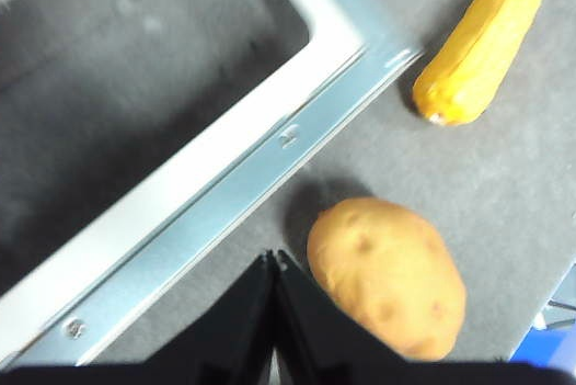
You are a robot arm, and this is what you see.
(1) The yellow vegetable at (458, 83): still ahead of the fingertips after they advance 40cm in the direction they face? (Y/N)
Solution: N
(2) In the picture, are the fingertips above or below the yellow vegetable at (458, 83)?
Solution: below
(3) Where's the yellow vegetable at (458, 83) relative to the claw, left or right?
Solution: right
